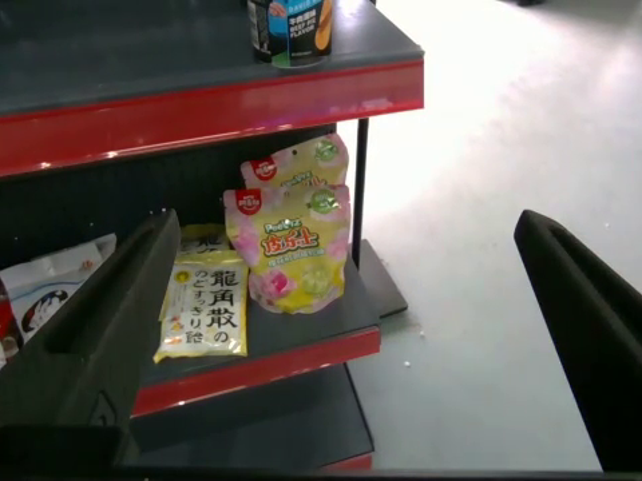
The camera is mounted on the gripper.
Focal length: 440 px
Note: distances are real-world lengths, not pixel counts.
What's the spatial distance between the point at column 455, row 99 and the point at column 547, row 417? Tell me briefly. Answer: Looks like 1569 millimetres.
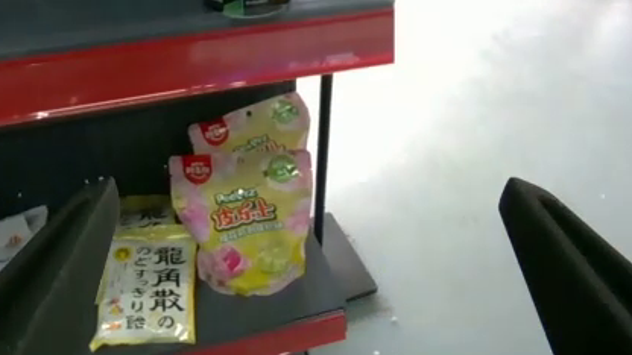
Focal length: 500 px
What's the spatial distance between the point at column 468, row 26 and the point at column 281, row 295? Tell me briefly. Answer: Looks like 2159 millimetres.
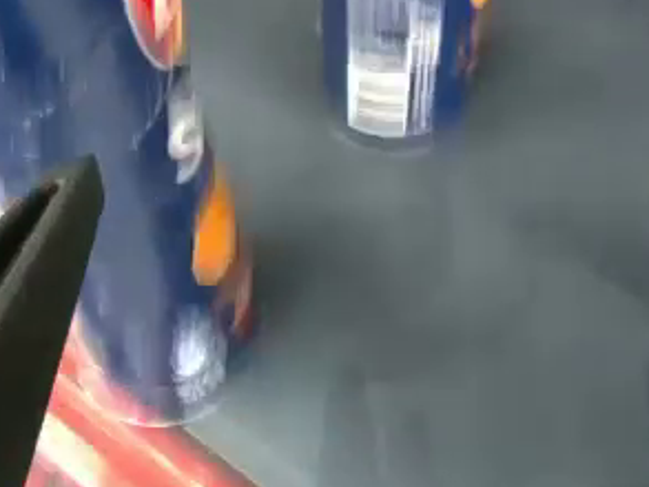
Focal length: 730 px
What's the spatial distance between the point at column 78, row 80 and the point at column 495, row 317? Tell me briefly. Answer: Looks like 180 millimetres.
